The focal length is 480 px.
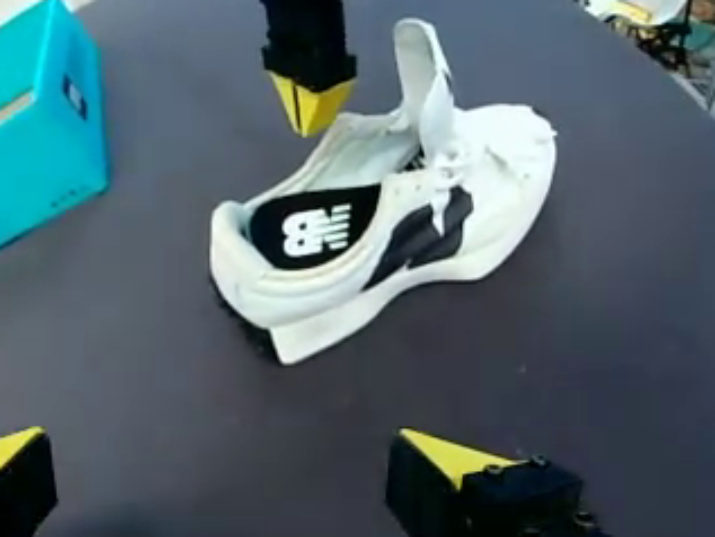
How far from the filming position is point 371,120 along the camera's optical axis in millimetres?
306

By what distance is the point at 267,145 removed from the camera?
46.0cm

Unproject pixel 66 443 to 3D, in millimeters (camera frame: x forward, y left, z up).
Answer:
(321, 230, -149)

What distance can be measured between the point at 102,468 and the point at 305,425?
16.4 centimetres

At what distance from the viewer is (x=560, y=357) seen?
0.318 meters

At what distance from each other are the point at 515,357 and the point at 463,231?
0.095 metres

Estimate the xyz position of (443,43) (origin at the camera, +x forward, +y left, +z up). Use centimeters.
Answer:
(50.7, -11.2, 25.3)

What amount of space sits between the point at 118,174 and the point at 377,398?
1.223ft

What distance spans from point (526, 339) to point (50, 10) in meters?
0.686

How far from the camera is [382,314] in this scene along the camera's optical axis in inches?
13.87

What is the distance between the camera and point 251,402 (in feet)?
1.076

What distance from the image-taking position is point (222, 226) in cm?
26.9

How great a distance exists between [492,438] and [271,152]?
12.83 inches

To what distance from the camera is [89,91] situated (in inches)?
20.33

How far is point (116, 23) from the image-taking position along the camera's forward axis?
0.694 meters

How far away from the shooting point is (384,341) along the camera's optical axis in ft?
1.122

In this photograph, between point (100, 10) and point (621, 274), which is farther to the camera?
point (100, 10)

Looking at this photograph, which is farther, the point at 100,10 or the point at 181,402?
the point at 100,10

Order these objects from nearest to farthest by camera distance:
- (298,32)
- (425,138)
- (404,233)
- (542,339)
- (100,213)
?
1. (298,32)
2. (425,138)
3. (404,233)
4. (542,339)
5. (100,213)

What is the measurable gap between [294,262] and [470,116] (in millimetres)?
166

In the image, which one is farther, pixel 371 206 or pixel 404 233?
pixel 371 206

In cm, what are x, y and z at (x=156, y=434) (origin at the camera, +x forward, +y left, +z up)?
(32.1, 14.5, -12.7)

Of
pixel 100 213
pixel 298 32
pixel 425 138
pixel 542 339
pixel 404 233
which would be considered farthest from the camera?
pixel 100 213
